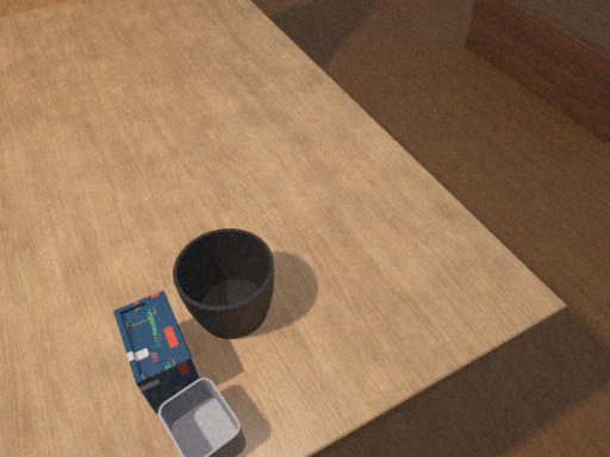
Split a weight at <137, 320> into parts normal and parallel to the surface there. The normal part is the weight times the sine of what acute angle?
90°
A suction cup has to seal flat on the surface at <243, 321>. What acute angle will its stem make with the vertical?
82°
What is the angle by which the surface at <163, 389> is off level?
90°
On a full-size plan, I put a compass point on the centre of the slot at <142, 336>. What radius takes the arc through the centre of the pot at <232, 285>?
103mm
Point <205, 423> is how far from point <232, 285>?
160mm
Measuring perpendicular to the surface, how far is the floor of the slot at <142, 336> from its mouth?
5mm
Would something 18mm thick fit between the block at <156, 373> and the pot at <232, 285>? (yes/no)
no
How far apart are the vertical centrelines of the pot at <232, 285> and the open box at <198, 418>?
143mm
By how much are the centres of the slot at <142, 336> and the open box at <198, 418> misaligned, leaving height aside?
87mm
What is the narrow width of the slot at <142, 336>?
26mm
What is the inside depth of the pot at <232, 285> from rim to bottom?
76mm
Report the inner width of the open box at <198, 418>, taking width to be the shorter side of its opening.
51mm
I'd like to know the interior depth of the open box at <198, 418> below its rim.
44mm
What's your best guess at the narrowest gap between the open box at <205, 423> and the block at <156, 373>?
7mm
